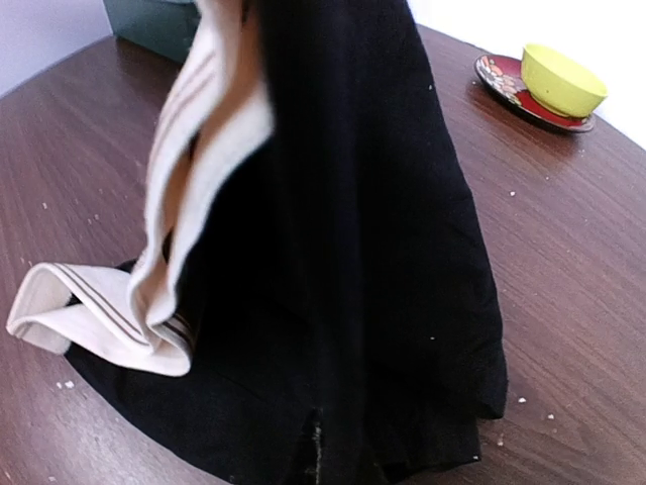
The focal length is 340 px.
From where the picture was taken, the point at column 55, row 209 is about 19 cm away.
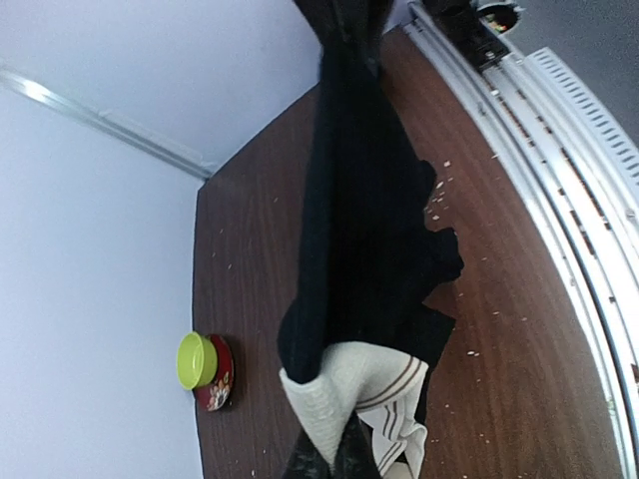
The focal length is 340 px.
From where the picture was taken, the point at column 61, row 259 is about 54 cm away.
